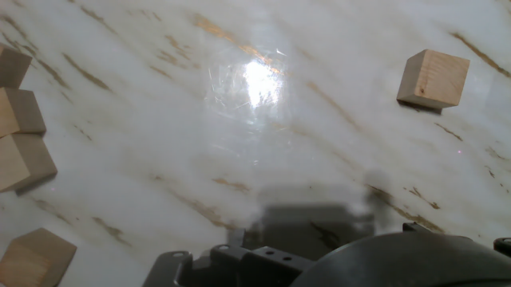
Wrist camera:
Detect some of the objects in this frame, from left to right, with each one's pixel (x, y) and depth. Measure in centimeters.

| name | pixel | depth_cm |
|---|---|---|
| wooden cube | [14, 65] | 40.1 |
| wooden cube | [20, 112] | 38.9 |
| wooden cube | [25, 159] | 38.1 |
| wooden cube | [40, 257] | 38.4 |
| wooden cube | [431, 79] | 37.2 |

